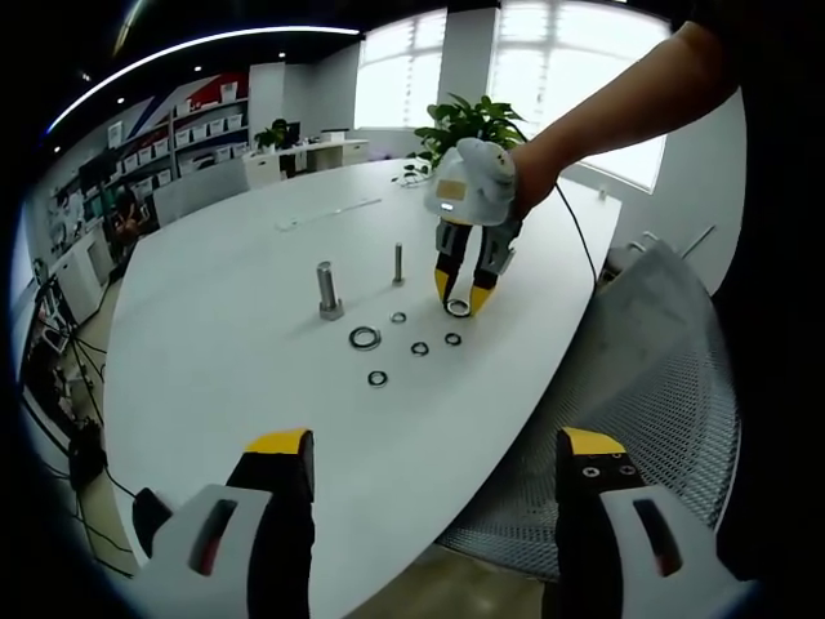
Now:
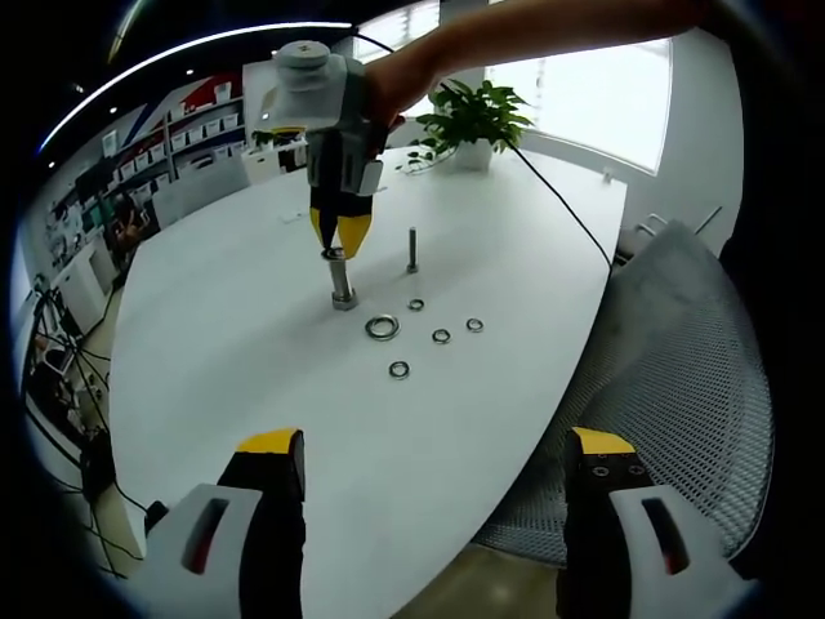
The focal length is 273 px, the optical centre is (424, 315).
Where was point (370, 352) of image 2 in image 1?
[351, 361]
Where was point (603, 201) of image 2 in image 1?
[596, 218]
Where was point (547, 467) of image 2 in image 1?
[514, 477]
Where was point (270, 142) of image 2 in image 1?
[271, 145]
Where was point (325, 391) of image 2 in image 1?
[308, 395]
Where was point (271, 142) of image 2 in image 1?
[273, 145]
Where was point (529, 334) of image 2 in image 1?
[505, 349]
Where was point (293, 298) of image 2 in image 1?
[283, 306]
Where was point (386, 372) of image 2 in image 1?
[365, 380]
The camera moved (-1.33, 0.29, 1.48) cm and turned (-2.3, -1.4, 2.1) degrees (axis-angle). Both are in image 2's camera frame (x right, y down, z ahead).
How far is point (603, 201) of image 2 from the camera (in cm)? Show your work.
Match in image 1: (596, 218)
Lens distortion: too large to triangulate
Depth by eye ~ 81.3 cm
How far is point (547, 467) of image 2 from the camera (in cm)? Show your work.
Match in image 1: (514, 477)
Lens distortion: too large to triangulate
Depth by eye ~ 17.8 cm
